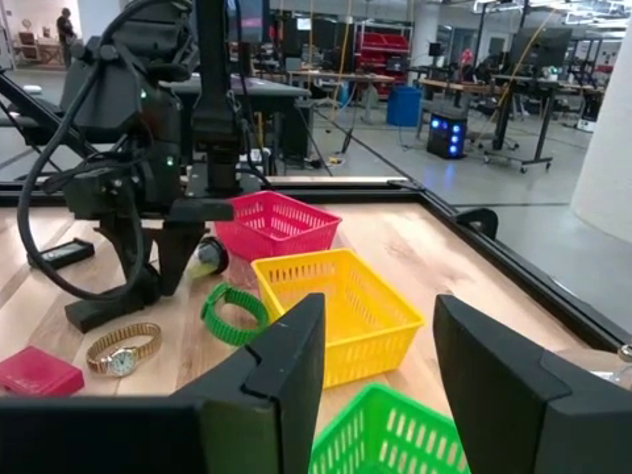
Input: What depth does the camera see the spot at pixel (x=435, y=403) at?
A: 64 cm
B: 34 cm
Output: B
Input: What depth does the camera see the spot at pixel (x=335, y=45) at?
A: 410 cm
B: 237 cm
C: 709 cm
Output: A
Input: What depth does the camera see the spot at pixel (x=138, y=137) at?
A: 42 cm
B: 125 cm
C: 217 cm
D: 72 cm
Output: A
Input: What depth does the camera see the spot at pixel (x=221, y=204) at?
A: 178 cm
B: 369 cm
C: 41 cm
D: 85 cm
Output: C
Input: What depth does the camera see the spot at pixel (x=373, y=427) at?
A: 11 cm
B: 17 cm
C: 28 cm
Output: C
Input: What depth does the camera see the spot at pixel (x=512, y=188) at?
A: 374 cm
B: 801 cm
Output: A
